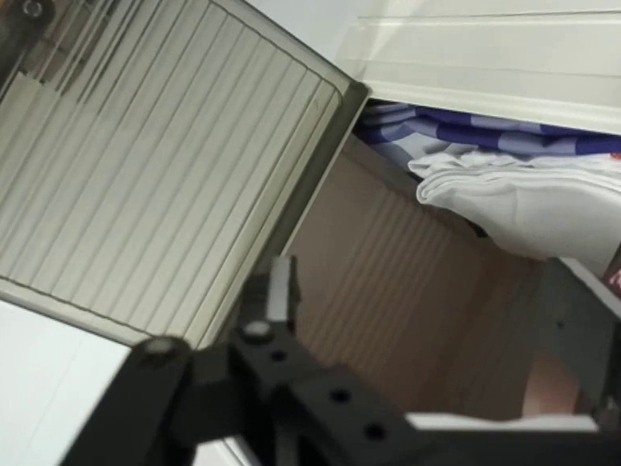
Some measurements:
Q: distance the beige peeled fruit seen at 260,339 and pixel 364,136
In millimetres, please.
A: Can't see any beige peeled fruit
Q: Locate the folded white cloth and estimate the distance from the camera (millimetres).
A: 533,199, 332 millimeters
